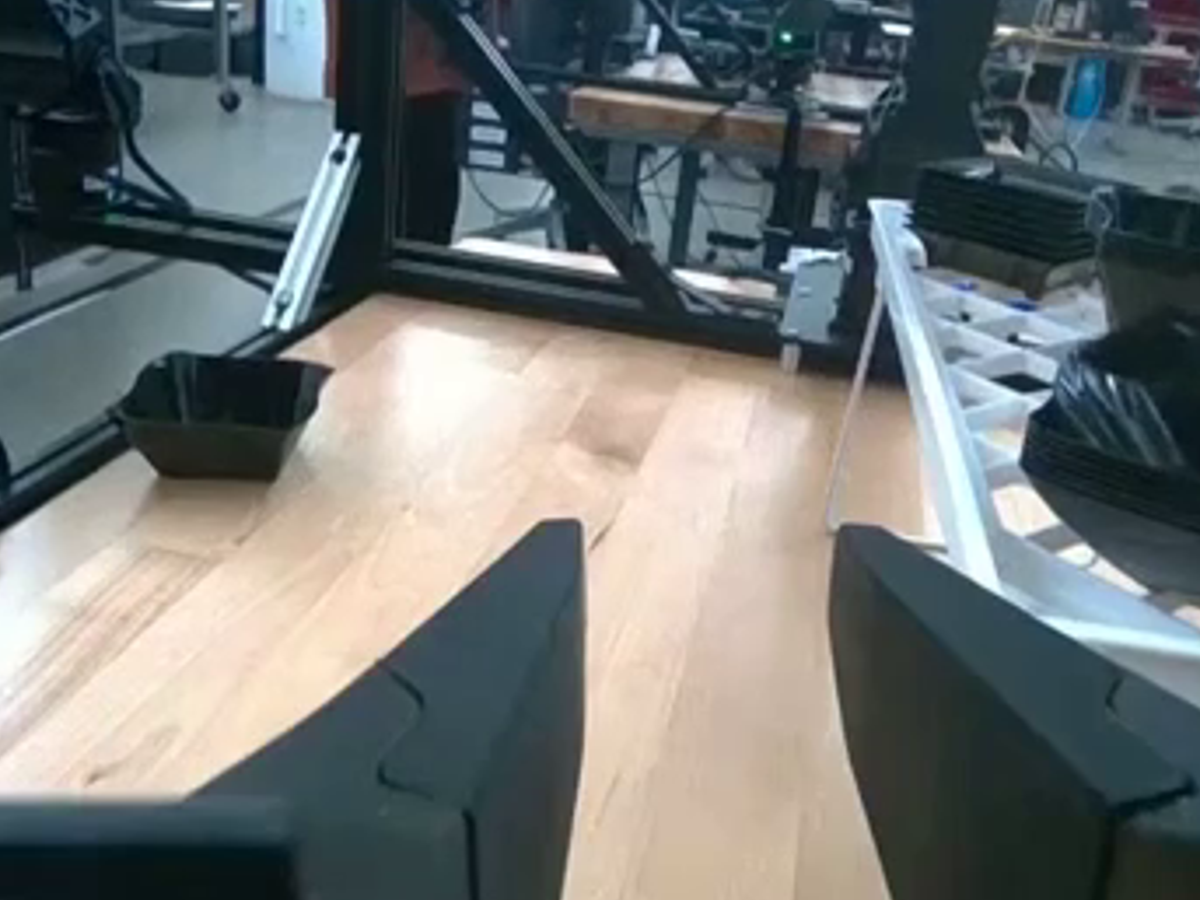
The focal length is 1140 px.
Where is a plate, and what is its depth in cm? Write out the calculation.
Location: (225, 411)
Endpoints: (120, 412), (306, 420)
Apparent span = √((306 − 120)² + (420 − 412)²) = 186 px
Actual span ≈ 8.4 cm
Depth = focal length × actual span / apparent span = 1140 × 8.4 / 186 = 51.5 cm
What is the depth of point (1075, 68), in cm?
356.6
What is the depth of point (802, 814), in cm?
35.3
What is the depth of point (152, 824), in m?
0.035
